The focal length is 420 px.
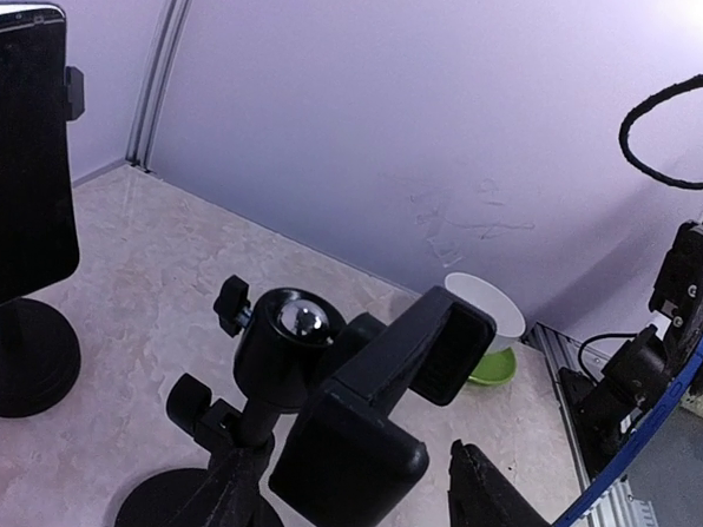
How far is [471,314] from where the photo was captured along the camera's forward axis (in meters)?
0.118

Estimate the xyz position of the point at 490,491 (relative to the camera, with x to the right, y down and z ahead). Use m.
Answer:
(0.026, 0.043, 0.069)

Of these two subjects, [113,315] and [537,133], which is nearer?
[113,315]

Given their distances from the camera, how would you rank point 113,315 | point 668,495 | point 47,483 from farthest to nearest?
1. point 668,495
2. point 113,315
3. point 47,483

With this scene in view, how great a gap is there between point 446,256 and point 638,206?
1.075 feet

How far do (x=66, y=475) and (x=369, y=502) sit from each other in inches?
9.83

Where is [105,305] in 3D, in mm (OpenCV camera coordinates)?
(-226, 39, 336)

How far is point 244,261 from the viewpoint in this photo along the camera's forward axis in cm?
48.6

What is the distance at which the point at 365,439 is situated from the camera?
0.067 metres

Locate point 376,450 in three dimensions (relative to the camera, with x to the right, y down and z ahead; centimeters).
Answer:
(0.4, 3.2, 6.6)

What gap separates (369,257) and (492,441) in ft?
1.156

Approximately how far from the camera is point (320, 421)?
0.069m

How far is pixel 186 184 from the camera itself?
0.651 meters

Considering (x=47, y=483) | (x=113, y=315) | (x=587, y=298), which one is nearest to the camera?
(x=47, y=483)

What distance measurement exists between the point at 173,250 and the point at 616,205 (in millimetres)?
626

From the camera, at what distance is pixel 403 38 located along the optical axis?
0.501 metres

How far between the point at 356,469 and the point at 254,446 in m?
0.079

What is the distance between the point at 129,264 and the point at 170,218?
0.372 ft

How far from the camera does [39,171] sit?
15.8cm

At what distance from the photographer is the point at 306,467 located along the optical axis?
0.238 ft

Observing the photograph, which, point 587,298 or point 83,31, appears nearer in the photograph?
point 83,31

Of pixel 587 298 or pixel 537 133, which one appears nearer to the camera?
pixel 537 133

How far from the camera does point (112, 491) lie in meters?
0.212
